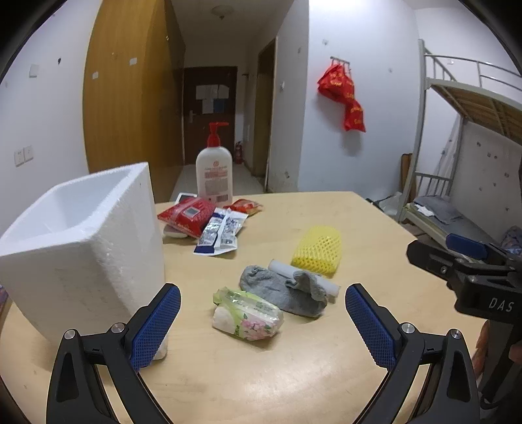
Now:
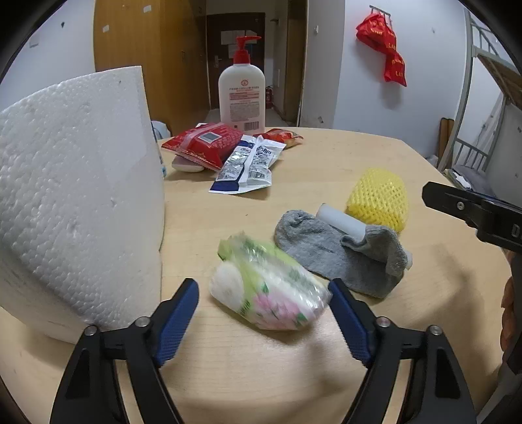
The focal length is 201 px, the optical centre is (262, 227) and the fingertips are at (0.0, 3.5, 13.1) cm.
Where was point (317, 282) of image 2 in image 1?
[273, 307]
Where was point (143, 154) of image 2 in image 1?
[153, 231]
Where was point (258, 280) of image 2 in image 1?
[240, 312]
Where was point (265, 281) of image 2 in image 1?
[244, 312]
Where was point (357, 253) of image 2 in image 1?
[296, 289]
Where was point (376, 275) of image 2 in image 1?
[312, 303]
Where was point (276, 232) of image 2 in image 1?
[240, 280]
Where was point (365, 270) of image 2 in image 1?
[303, 300]
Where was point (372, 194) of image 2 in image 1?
[310, 248]
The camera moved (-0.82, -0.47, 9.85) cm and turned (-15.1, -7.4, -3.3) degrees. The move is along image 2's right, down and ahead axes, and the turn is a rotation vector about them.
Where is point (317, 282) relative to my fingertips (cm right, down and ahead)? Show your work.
In image 1: (273, 307)
Lens distortion: too large to triangulate
Depth by eye ≈ 11.3 cm
Right of the camera ≈ 3.3 cm
Down from the camera ≈ 3.3 cm
From the fingertips = (right, down, depth) − fingertips = (3.3, 3.3, 11.3) − (0.0, 3.5, 13.1) = (3.3, -0.2, -1.8) cm
Between the fingers? maybe
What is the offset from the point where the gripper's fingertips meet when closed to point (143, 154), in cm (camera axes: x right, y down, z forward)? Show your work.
In image 1: (153, 231)
Lens distortion: too large to triangulate
Depth by eye ≈ 13.8 cm
Right of the camera ≈ -9.8 cm
Down from the camera ≈ -6.0 cm
From the fingertips = (right, down, depth) − fingertips = (-9.8, -6.0, 13.8) − (0.0, 3.5, 13.1) = (-9.8, -9.5, 0.7) cm
Between the fingers? no
